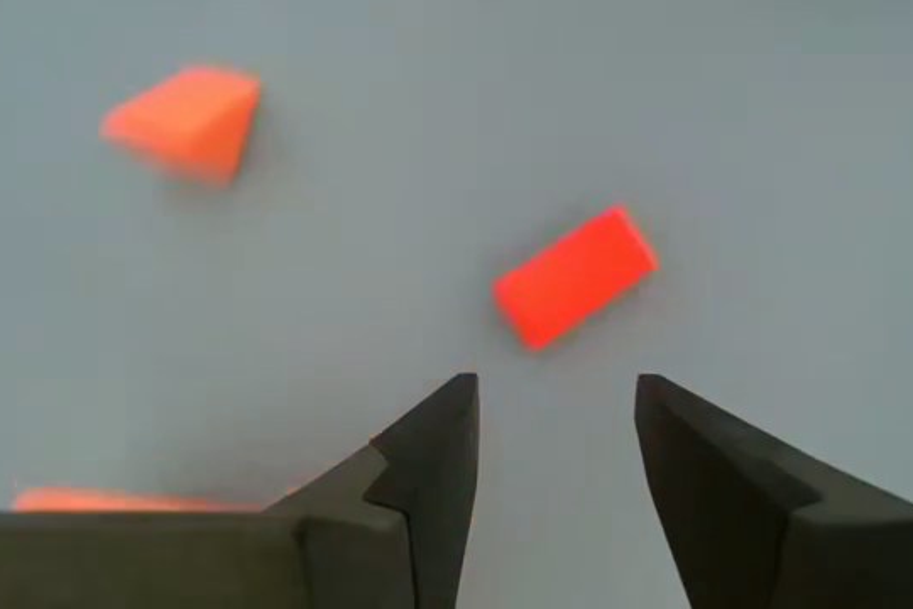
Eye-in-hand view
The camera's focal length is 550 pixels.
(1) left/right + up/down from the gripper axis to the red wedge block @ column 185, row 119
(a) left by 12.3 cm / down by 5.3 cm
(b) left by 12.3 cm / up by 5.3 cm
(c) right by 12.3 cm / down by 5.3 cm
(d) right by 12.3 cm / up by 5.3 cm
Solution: (b) left by 12.3 cm / up by 5.3 cm
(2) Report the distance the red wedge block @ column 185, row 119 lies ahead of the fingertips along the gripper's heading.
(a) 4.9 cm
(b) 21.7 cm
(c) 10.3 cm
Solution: (c) 10.3 cm
